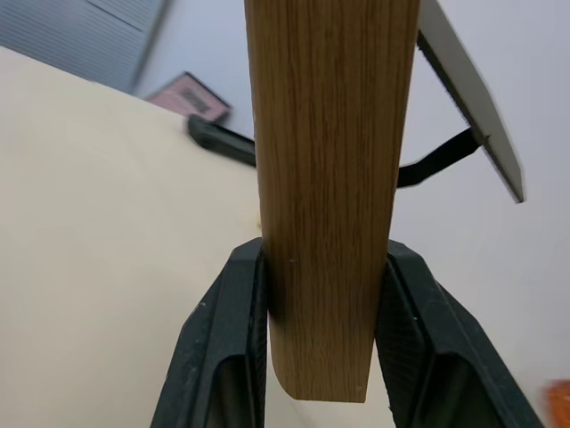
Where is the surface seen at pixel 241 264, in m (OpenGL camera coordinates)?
(-0.009, -0.011, -0.079)

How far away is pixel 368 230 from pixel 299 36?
3.9 cm

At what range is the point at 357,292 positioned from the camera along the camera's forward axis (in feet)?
0.259

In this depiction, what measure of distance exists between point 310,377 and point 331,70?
0.081 metres

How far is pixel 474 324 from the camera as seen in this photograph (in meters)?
0.063

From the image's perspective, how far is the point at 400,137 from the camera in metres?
0.069

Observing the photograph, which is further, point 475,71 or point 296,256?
point 475,71

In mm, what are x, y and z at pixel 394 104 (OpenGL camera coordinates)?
(22, 21, -66)

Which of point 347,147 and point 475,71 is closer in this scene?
point 347,147

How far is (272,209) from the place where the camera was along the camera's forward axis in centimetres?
7.4

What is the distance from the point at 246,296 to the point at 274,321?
25mm

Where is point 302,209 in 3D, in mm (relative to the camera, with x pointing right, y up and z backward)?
(4, 1, -71)

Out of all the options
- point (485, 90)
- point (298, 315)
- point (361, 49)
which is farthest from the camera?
point (485, 90)

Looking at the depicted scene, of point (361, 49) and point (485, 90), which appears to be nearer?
point (361, 49)

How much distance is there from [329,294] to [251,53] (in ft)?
0.174

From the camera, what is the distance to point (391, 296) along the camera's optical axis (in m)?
0.074

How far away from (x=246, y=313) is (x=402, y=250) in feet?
0.136

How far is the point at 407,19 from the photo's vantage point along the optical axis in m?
0.060

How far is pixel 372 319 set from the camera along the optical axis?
8.5 centimetres

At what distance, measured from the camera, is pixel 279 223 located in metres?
0.074

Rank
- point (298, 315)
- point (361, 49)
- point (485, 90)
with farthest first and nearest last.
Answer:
point (485, 90) → point (298, 315) → point (361, 49)

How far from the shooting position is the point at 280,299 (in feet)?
0.274
